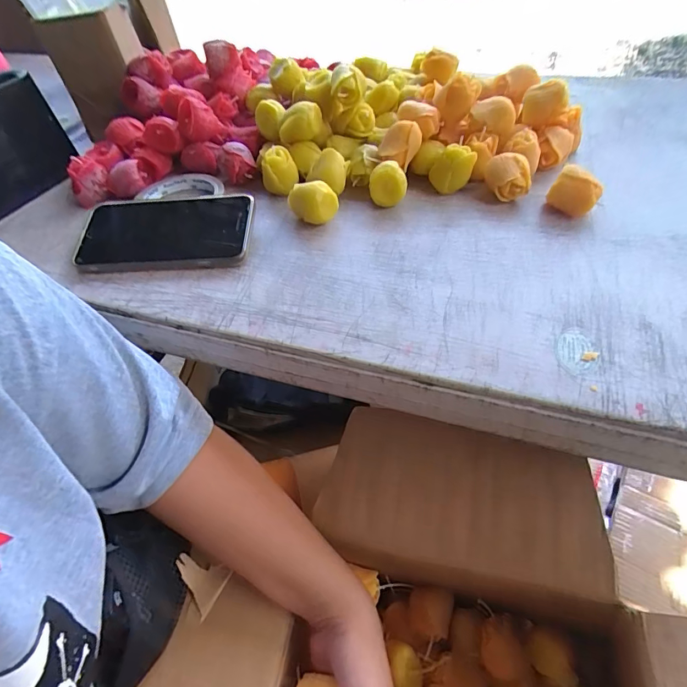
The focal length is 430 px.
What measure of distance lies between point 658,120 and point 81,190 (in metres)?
0.664

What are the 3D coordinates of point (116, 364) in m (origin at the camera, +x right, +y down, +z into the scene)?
(-0.146, 0.013, 0.277)

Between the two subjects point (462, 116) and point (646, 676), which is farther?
point (462, 116)

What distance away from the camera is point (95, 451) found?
0.273 metres

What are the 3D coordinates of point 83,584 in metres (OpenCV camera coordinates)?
(-0.144, 0.133, 0.238)

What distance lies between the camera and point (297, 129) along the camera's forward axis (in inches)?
17.00

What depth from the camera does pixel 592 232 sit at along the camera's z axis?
368 millimetres

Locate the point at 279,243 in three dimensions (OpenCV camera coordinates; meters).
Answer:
(-0.057, -0.089, 0.384)

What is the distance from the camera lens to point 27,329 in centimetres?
20.8

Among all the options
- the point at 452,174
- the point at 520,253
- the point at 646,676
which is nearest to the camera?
the point at 646,676

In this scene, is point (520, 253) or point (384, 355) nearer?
point (384, 355)

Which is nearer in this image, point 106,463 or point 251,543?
point 106,463

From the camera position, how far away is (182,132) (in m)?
0.455

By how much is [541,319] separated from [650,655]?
0.684ft

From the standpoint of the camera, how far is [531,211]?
0.397 m

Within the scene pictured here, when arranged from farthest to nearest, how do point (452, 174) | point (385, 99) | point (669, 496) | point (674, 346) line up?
point (669, 496)
point (385, 99)
point (452, 174)
point (674, 346)

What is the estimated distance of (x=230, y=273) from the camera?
36.3 cm

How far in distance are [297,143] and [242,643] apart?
44.5 centimetres

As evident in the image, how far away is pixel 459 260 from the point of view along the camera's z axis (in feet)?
1.159

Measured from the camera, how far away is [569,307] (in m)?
0.312

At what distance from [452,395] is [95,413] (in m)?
0.225

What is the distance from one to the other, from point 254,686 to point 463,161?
46.0cm

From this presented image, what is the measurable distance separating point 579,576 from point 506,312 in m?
0.180
